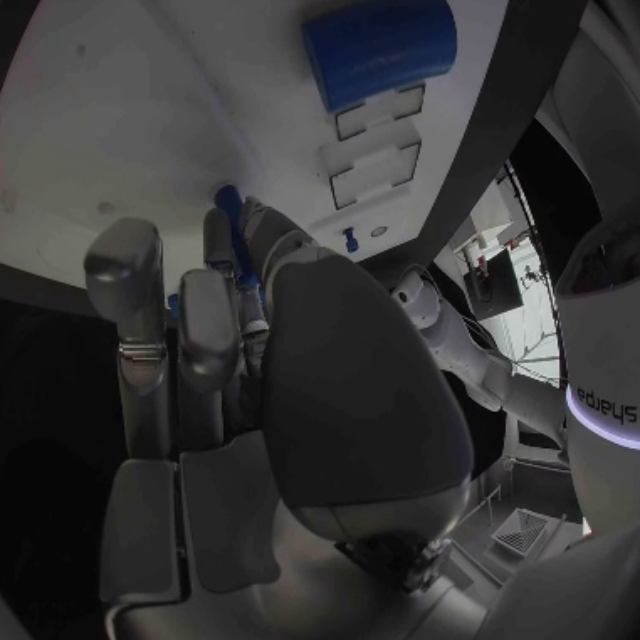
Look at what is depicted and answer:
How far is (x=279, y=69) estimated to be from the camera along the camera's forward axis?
0.078 m

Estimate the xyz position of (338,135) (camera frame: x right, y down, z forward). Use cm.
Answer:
(1.3, -8.5, 11.4)

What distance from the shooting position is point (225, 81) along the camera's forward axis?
7.4 cm

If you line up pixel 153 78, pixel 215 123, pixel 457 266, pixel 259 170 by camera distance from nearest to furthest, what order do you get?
pixel 153 78 < pixel 215 123 < pixel 259 170 < pixel 457 266

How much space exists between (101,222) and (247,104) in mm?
105

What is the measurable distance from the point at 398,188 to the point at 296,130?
124mm

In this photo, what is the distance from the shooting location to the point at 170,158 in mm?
84

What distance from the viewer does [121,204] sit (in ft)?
0.292

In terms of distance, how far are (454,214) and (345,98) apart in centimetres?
33.6

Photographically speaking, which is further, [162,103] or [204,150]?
[204,150]

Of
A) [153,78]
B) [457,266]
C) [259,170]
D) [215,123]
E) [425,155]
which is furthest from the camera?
[457,266]

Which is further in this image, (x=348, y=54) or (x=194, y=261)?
(x=194, y=261)

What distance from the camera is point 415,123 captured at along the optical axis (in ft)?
0.423

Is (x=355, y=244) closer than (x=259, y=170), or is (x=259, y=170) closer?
(x=259, y=170)

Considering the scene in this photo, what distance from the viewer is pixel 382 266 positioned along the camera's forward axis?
0.454 meters

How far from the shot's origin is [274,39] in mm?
65

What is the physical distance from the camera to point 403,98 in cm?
10.0

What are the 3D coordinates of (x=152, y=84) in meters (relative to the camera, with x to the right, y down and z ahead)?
(-0.062, -0.070, 0.051)

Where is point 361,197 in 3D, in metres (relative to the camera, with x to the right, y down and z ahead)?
(0.035, -0.077, 0.169)

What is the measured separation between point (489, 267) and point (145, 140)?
204.6 centimetres

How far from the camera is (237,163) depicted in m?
0.107

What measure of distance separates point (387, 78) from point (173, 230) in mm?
148

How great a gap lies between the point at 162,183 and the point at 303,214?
128 millimetres
